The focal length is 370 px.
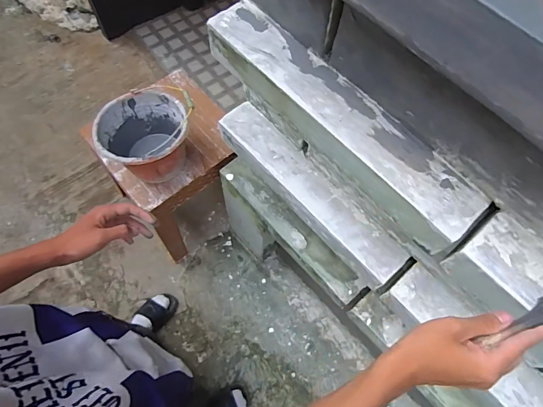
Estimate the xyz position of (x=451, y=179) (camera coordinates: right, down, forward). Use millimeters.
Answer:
(259, -35, 539)

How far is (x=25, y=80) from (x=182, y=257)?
132.6 cm

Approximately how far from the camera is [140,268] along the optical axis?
5.300ft

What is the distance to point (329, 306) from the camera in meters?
1.501

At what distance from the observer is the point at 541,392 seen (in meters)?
0.678

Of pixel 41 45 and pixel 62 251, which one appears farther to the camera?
pixel 41 45

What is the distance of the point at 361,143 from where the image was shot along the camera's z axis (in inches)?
21.88

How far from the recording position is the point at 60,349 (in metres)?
0.425

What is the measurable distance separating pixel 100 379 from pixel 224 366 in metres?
1.126

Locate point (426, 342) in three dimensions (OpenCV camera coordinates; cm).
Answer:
(16.2, 14.5, 39.1)

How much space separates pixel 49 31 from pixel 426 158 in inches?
91.64

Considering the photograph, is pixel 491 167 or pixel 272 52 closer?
pixel 491 167

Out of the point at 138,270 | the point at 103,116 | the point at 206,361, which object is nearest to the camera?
the point at 103,116

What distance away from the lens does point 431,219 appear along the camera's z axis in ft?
1.680

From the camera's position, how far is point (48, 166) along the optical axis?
5.843ft

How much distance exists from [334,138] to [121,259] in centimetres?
133.3

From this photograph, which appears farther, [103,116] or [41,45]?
[41,45]

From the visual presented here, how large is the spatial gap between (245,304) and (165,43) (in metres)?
1.516

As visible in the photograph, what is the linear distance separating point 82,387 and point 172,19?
2.228 meters

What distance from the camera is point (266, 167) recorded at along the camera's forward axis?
2.787ft

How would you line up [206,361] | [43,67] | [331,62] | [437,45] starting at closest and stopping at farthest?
1. [437,45]
2. [331,62]
3. [206,361]
4. [43,67]

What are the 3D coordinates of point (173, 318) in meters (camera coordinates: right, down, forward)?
(-0.395, 0.462, 1.510)

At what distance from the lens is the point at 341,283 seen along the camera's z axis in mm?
1043
